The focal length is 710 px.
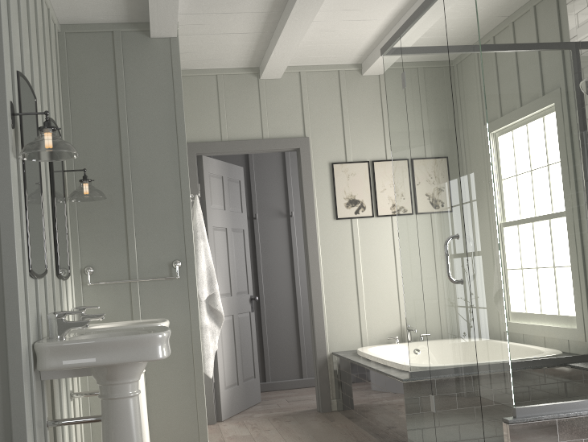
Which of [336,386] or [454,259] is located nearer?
[454,259]

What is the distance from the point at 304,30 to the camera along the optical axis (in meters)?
4.70

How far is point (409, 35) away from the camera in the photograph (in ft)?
12.3

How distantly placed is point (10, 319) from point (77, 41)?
2.44 m

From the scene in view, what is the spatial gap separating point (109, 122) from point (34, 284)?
5.66 ft

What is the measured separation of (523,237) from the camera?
2.92m

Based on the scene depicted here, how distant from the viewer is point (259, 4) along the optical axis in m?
4.45

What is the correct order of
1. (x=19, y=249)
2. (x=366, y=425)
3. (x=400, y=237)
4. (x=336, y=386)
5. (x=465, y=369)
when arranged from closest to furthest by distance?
(x=19, y=249), (x=465, y=369), (x=400, y=237), (x=366, y=425), (x=336, y=386)

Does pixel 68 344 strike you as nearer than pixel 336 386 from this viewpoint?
Yes

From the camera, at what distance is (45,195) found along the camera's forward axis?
137 inches

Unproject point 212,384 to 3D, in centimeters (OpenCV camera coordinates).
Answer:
(-63, 127, 547)

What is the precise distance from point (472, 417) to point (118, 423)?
158 cm

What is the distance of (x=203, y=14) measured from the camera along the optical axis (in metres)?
4.53

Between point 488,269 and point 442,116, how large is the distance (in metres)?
0.80

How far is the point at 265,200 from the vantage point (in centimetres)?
700

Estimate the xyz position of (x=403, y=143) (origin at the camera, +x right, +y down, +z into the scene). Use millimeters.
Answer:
(594, -419, 3912)

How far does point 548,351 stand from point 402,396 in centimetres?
129

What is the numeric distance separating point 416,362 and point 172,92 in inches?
89.1

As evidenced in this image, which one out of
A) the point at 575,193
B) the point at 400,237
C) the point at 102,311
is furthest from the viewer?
the point at 102,311

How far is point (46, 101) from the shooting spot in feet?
12.3

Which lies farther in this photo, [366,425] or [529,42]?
[366,425]

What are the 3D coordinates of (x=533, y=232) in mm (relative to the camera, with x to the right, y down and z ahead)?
(970, 47, 2927)

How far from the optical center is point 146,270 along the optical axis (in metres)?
4.44
